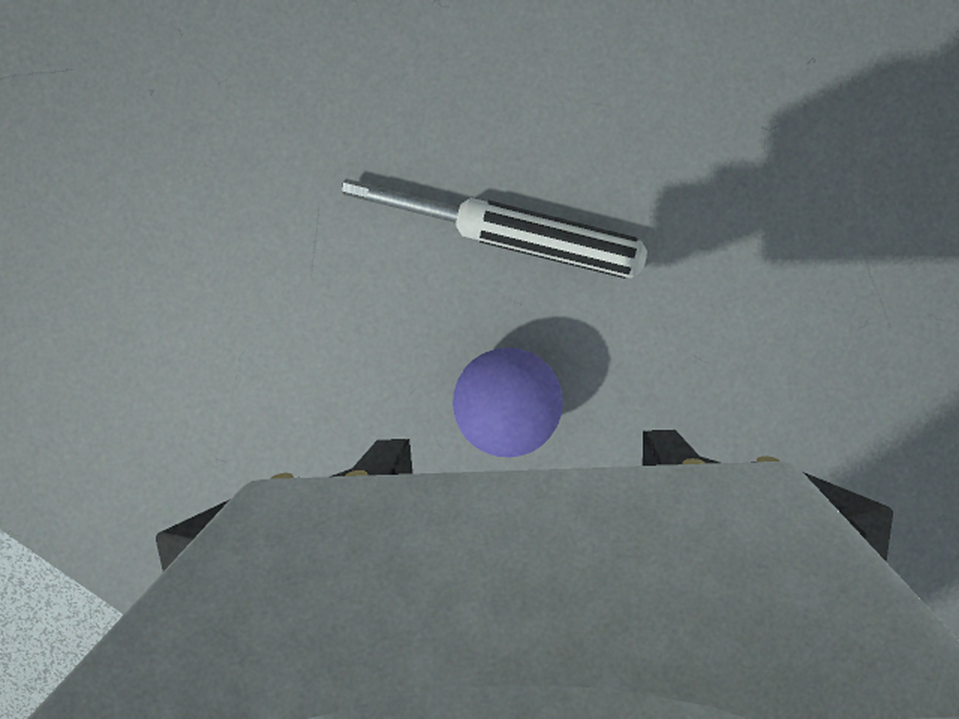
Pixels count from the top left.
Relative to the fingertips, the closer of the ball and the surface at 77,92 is the ball.
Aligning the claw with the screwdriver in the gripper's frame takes 0.002 metres to the left and 0.047 metres up.
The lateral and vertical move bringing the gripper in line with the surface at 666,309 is 0.057 metres to the right and 0.014 metres up.
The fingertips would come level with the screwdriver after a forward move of 0.099 metres.
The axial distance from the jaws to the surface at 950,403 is 0.110 metres.
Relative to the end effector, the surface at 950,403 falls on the right.
